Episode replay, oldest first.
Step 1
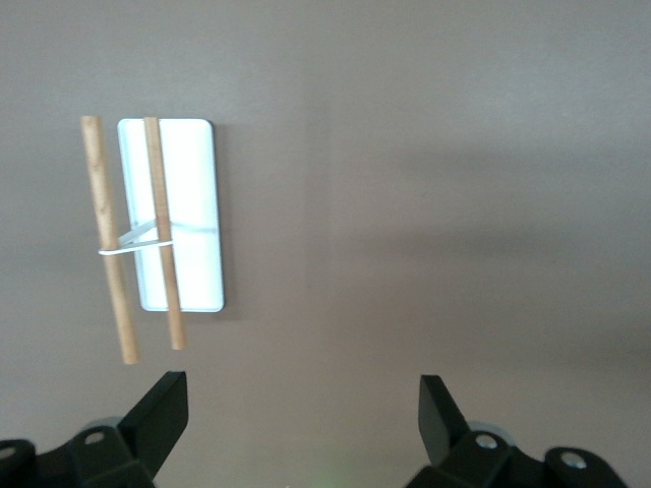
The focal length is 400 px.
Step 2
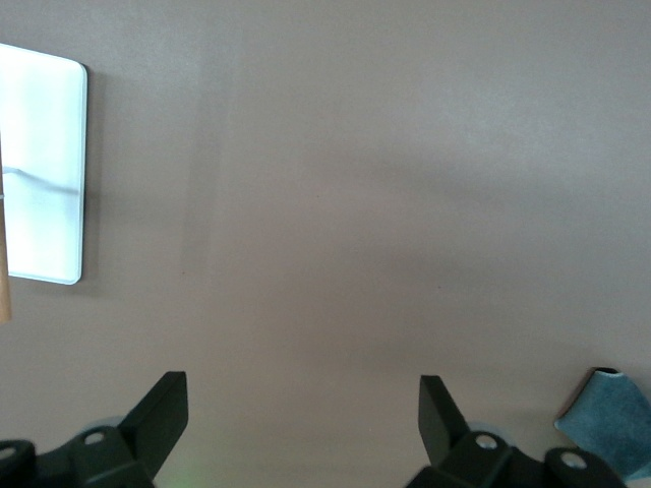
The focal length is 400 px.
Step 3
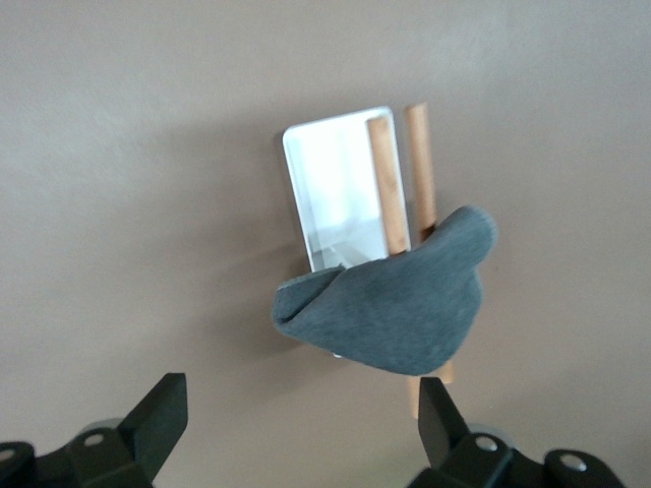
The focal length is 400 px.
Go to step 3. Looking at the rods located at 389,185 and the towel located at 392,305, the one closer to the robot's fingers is the towel.
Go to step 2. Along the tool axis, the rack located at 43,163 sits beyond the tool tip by 10.1 inches.
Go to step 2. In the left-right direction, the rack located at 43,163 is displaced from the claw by 11.4 inches left.
